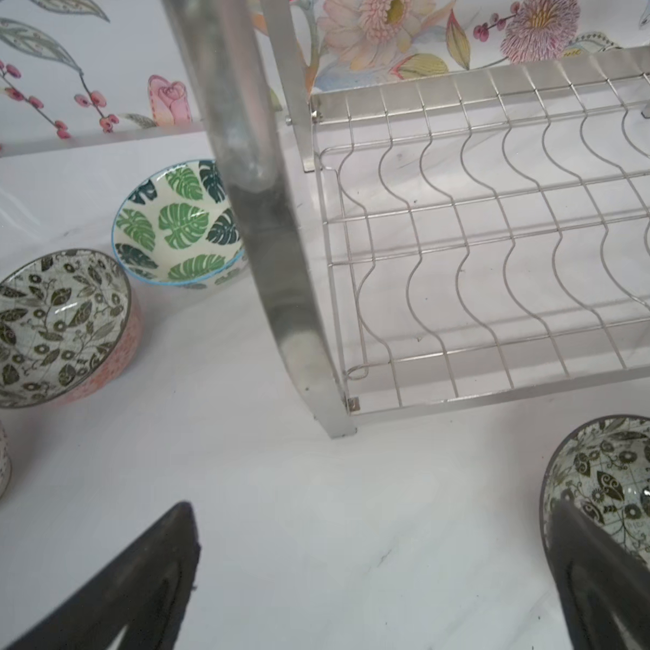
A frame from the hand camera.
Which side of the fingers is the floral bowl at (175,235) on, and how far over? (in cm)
left by 18.4
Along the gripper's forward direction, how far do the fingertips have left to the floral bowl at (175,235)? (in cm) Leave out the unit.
27.1
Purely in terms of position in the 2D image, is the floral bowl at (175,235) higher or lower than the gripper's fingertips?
higher
